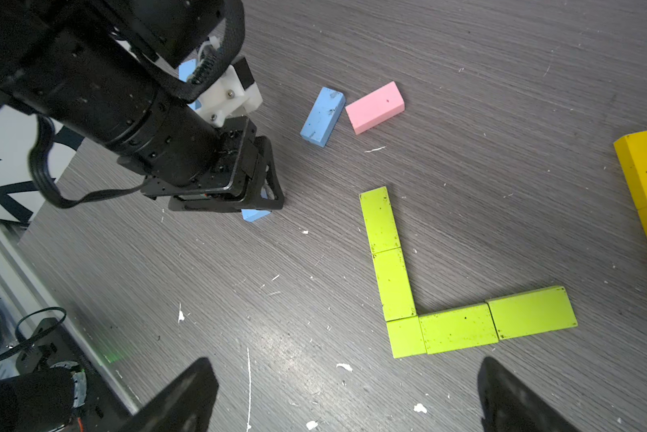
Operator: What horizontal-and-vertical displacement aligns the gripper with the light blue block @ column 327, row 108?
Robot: Left by 1.2 inches / up by 2.0 inches.
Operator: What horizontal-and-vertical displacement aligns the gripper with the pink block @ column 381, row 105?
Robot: Right by 1.2 inches / up by 2.2 inches.
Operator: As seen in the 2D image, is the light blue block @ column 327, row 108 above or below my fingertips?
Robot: Above.
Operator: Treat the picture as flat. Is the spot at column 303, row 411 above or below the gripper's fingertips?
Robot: Below.
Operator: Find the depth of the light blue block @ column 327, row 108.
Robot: 12.3 inches.
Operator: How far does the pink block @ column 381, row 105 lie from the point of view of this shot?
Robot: 11.6 inches.
